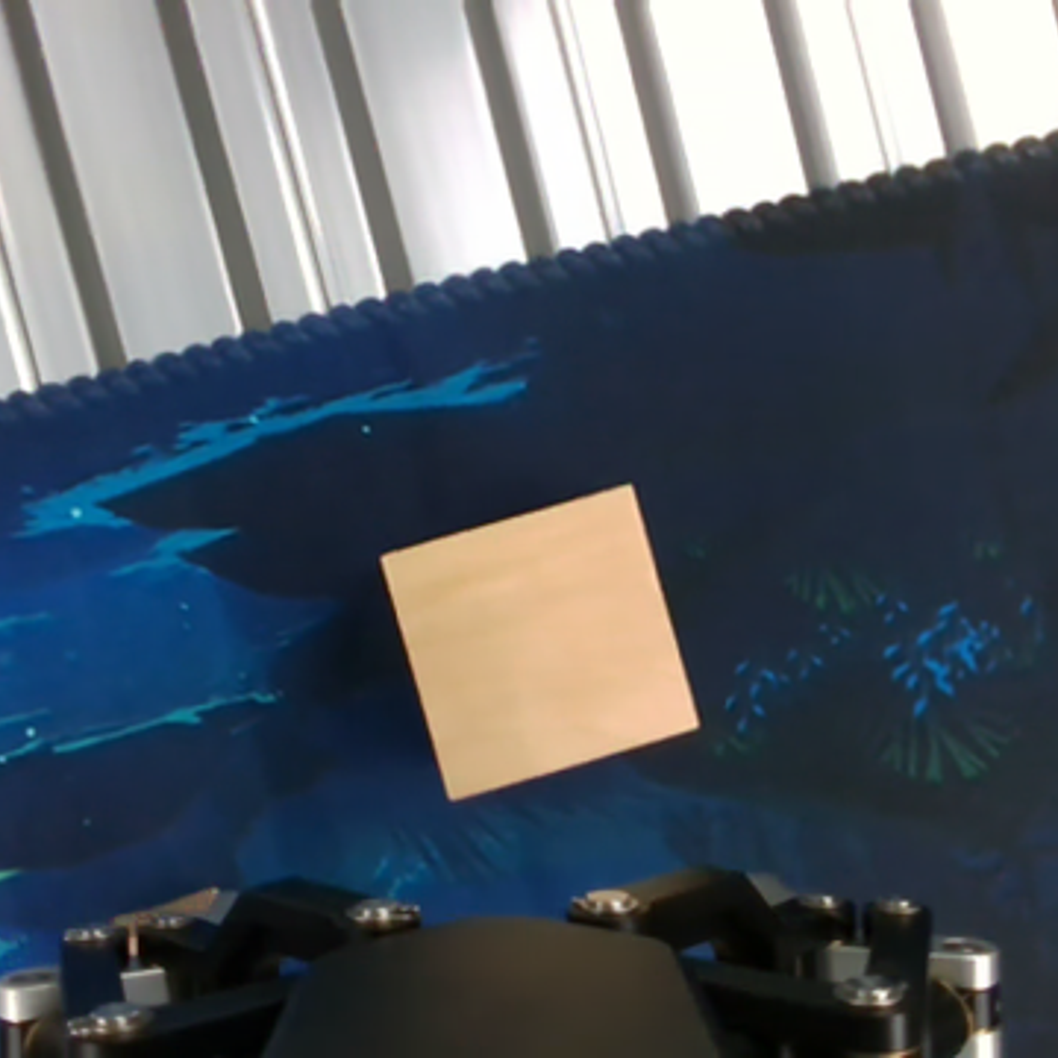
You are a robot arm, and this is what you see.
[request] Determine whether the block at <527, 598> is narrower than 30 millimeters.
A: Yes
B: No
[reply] B
